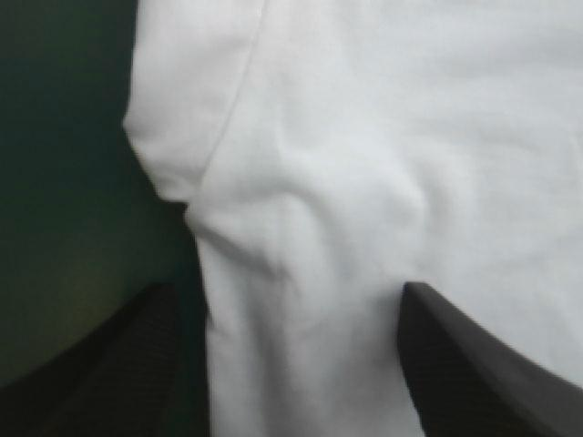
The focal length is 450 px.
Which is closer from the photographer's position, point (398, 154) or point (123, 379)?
point (123, 379)

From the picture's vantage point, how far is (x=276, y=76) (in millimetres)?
122

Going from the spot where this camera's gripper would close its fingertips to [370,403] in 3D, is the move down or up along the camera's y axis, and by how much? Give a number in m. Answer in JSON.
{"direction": "down", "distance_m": 0.026}

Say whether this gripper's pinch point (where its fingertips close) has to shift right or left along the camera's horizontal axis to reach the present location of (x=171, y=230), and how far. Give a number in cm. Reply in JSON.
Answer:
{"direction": "left", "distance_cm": 3.4}

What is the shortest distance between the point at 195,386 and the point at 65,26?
0.352ft

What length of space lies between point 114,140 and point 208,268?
0.04 m

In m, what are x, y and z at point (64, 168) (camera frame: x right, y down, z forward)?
(-0.062, -0.008, 0.127)

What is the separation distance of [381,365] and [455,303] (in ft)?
0.09

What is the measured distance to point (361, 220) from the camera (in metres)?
0.12

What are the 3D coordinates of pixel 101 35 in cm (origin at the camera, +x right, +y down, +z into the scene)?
(-5.1, -4.4, 12.4)

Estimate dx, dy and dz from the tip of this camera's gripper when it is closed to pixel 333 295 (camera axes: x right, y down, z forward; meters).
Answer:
(0.011, -0.005, 0.001)

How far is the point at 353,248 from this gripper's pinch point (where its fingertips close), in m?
0.02

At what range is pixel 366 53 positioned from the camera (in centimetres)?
12.7

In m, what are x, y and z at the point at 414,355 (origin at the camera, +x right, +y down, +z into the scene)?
(0.030, 0.038, 0.107)

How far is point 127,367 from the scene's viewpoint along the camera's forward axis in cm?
8.6

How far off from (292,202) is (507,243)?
6.3 centimetres

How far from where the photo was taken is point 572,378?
128 millimetres

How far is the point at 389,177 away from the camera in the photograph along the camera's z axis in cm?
12.4

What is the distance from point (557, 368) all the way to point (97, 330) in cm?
12.2

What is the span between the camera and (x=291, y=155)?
4.60 inches

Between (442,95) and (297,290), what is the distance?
6.8 centimetres

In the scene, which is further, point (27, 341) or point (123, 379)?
point (27, 341)

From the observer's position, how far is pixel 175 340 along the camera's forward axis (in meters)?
0.12

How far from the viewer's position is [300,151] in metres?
0.12

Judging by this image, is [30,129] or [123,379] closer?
[123,379]
